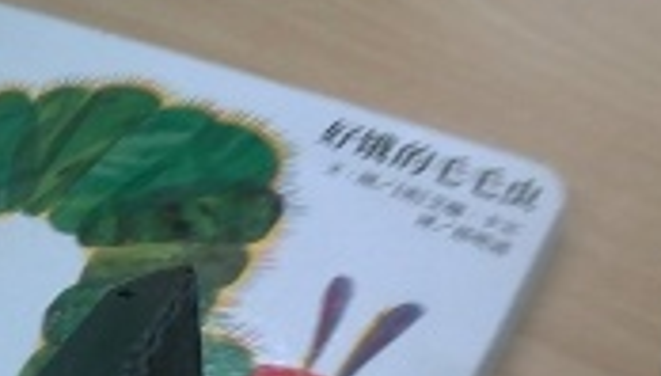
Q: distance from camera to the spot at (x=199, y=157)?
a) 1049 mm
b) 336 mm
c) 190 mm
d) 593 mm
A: c)
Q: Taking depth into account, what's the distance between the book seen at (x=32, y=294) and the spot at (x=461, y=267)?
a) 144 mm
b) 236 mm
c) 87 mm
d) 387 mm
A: c)
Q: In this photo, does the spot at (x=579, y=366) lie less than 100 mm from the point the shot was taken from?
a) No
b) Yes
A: a)
